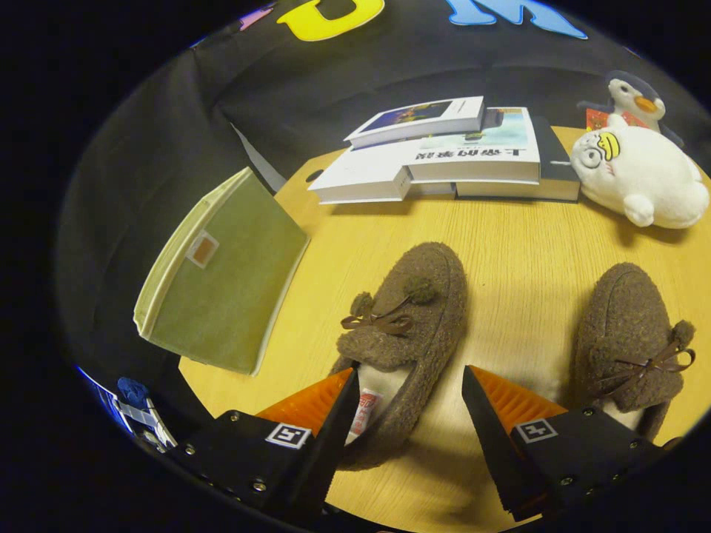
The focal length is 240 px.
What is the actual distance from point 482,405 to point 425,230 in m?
0.25

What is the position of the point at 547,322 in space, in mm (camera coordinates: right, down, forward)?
(161, 55, 155)

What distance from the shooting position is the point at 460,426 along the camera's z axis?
0.14 meters

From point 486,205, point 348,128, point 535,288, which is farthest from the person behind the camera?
point 348,128

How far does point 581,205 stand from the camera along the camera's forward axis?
7.61 inches

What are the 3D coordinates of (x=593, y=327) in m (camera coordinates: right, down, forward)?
(0.157, 0.047, 0.100)

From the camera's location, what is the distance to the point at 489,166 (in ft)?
0.69

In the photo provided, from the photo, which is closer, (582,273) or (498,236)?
(582,273)

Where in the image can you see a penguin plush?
[632,96]

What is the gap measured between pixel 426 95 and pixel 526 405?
0.67 metres

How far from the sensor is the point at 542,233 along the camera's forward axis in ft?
0.68

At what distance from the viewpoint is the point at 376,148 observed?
35.3cm

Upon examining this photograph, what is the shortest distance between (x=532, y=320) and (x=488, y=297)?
0.164ft

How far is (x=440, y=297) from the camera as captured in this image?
17.3cm

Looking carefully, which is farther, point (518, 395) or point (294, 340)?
point (294, 340)

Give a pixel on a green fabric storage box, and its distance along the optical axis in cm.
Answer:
[225,277], 27.5 cm

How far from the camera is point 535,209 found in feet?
0.75

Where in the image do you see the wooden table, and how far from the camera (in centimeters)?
(521, 244), 21.3 centimeters

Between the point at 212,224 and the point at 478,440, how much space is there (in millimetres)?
365

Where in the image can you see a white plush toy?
(640, 178)

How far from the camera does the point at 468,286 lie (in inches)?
8.58
